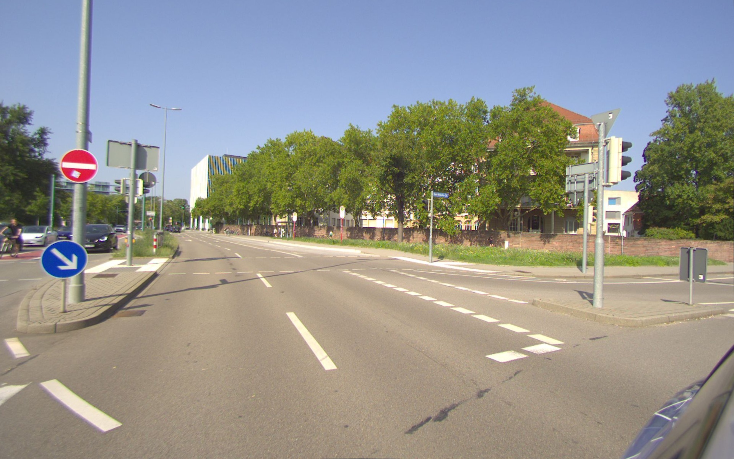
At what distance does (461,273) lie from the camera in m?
14.3

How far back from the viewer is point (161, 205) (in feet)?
116

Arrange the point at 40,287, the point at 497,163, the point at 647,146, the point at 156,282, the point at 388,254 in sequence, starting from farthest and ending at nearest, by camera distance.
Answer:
the point at 647,146 > the point at 497,163 > the point at 388,254 > the point at 156,282 > the point at 40,287

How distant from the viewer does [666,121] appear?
49508 millimetres

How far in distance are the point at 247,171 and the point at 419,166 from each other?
4299cm

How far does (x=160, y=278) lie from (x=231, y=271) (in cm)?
240

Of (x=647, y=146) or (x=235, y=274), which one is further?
(x=647, y=146)

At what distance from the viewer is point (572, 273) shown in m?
16.7

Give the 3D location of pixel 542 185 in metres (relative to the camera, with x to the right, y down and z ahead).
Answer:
(19.67, -4.14, 41.31)

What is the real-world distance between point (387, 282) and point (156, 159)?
409 inches

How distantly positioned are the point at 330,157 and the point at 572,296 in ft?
156

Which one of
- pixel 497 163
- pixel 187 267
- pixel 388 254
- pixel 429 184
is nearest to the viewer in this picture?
pixel 187 267

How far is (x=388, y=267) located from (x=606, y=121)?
881 centimetres

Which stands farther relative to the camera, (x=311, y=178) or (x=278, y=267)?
(x=311, y=178)

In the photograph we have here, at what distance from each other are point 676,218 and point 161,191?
76.8m

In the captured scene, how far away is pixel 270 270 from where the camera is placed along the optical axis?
13159 mm

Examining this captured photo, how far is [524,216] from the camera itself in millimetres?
55683

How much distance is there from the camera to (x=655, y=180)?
64.6 metres

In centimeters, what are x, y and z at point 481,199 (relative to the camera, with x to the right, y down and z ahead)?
(1378, -286, 4365)

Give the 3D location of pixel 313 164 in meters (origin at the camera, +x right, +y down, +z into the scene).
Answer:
(-8.14, -9.74, 63.34)

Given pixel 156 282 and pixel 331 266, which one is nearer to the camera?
pixel 156 282

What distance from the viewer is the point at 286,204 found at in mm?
59468

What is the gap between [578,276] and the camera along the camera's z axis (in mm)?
16664
